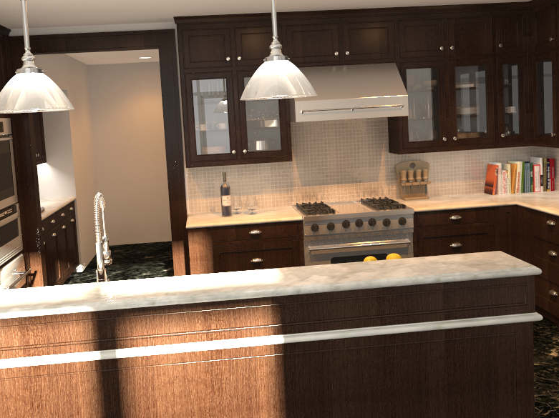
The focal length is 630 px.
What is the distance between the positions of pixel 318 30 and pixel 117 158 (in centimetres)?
461

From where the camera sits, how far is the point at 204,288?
95.9 inches

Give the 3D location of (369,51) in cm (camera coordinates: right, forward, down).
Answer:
(77, 533, -135)

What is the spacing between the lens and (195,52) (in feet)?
16.9

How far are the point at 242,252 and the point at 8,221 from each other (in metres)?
1.85

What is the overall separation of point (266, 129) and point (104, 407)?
10.8 ft

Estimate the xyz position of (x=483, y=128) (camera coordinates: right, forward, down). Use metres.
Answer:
(1.78, 5.55, -0.71)

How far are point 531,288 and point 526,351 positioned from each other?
252 mm

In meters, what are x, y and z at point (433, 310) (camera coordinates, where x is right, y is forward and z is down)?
(0.60, 2.50, 0.39)

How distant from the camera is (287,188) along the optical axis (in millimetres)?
5707

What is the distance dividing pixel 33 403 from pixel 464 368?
1.65 meters

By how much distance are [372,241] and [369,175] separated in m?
0.80

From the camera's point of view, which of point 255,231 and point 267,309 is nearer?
point 267,309

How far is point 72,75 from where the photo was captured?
759cm

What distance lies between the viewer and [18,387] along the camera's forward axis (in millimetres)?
2340

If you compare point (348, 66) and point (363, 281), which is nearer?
point (363, 281)

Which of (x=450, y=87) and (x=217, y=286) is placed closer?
(x=217, y=286)

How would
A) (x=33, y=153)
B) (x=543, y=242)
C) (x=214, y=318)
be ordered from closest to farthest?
1. (x=214, y=318)
2. (x=543, y=242)
3. (x=33, y=153)

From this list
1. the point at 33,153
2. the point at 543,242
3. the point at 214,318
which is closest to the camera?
the point at 214,318

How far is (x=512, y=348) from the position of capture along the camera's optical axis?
101 inches

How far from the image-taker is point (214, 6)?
4.70 metres

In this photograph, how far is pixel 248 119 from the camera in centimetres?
529

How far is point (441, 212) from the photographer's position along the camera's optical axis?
17.3 ft
